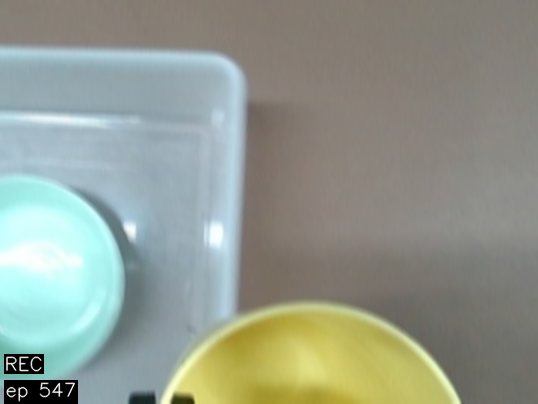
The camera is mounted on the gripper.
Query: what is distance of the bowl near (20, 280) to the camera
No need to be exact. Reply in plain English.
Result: By my estimate, the bowl near (20, 280) is 358mm from the camera.
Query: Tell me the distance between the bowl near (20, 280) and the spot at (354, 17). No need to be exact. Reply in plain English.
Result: The direct distance between the bowl near (20, 280) and the spot at (354, 17) works out to 276mm.
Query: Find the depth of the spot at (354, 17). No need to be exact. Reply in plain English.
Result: The spot at (354, 17) is at a depth of 396mm.
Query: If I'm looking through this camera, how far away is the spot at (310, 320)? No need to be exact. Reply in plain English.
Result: The depth of the spot at (310, 320) is 184mm.
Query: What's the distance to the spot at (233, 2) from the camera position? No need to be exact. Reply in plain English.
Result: The z-distance from the camera to the spot at (233, 2) is 388mm.
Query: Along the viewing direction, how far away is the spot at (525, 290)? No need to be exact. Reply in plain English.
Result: In camera coordinates, the spot at (525, 290) has a depth of 395mm.
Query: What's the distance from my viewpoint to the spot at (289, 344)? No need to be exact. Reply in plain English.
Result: From the lens, the spot at (289, 344) is about 201mm away.
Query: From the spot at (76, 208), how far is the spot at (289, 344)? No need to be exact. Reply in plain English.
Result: Measured point to point, the spot at (76, 208) and the spot at (289, 344) are 208mm apart.
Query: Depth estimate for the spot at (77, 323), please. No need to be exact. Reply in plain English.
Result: The spot at (77, 323) sits 361mm from the camera.
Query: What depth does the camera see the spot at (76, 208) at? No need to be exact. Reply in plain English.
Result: From the lens, the spot at (76, 208) is about 358mm away.
